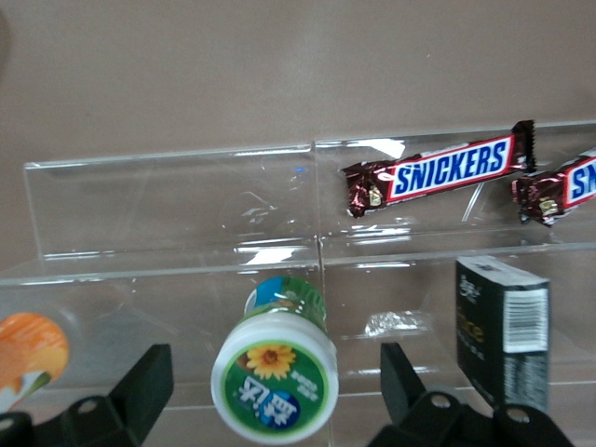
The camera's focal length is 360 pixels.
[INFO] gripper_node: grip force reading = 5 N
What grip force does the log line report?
The log line reports a grip force of 5 N.

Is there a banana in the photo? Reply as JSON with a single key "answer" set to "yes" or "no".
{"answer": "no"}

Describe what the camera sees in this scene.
A clear plastic tray with dividers sits on a plain brownish-grey surface and holds several packaged items, including chocolate bars, a round tub and a small box. Part of an orange and white item shows at the left edge. Two dark gripper fingers reach in from the bottom of the view.

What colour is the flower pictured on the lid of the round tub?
Yellow-orange

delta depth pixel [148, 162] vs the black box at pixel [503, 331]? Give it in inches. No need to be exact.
5 in.

